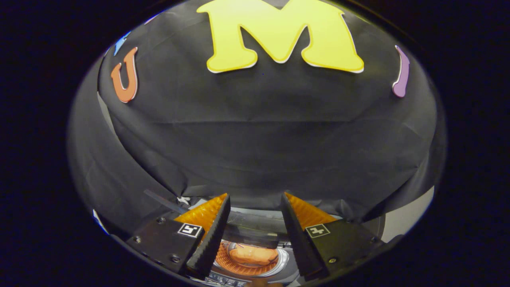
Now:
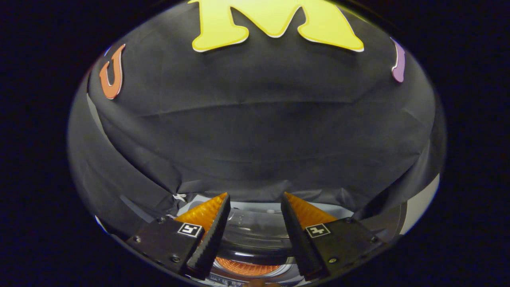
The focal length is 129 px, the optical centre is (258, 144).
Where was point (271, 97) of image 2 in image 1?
[276, 116]
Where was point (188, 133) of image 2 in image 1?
[199, 143]
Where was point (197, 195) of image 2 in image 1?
[201, 199]
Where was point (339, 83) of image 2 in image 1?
[338, 104]
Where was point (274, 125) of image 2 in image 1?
[278, 140]
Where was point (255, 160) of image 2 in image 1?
[260, 170]
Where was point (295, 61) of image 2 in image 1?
[299, 84]
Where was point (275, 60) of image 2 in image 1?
[281, 83]
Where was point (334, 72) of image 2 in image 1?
[335, 94]
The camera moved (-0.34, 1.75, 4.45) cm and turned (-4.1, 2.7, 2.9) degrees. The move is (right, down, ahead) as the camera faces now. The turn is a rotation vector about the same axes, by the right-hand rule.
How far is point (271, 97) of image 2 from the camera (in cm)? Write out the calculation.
In image 1: (276, 116)
Lens distortion: too large to triangulate
Depth ~ 28.4 cm
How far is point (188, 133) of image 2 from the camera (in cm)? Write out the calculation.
In image 1: (199, 143)
Lens distortion: too large to triangulate
Depth ~ 40.1 cm
